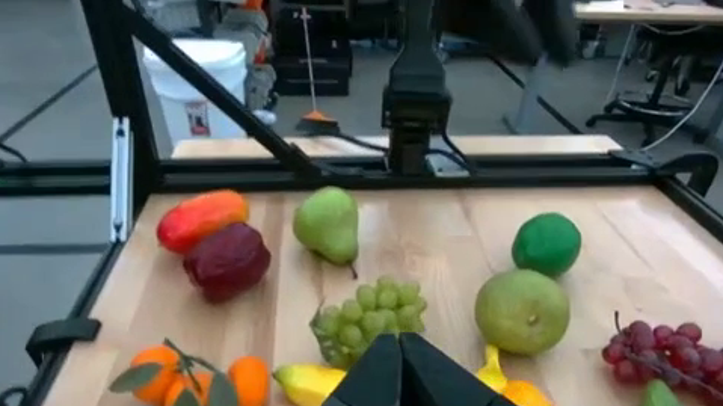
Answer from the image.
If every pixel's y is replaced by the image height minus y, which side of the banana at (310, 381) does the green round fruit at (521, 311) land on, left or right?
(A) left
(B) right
B
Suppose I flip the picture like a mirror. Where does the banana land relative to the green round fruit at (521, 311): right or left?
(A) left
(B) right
B
